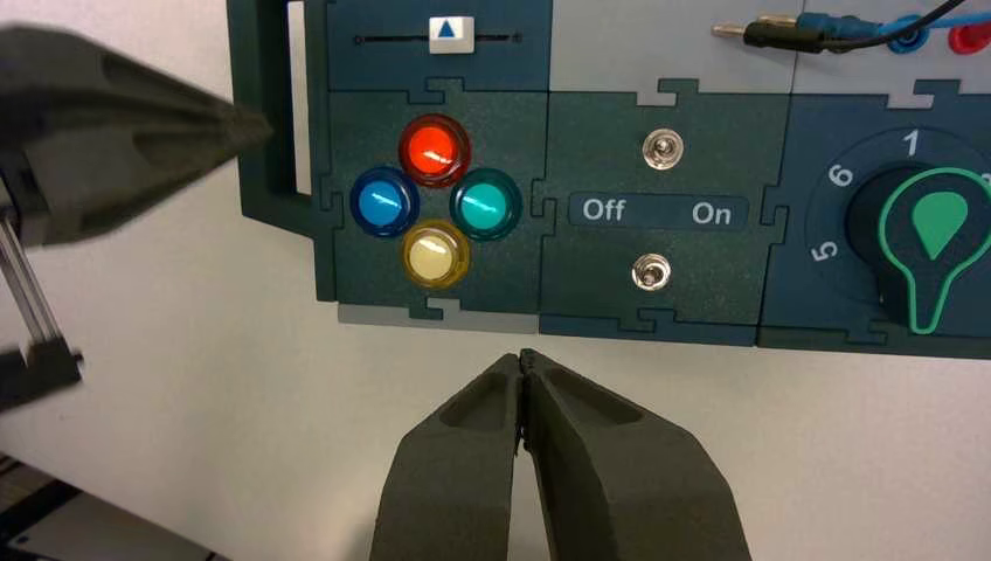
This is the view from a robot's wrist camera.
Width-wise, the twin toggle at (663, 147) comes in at 17 millimetres.
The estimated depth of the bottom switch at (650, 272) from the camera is 223 millimetres.
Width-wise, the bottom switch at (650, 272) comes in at 17 millimetres.
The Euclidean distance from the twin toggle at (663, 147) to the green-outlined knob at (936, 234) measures 106 millimetres.
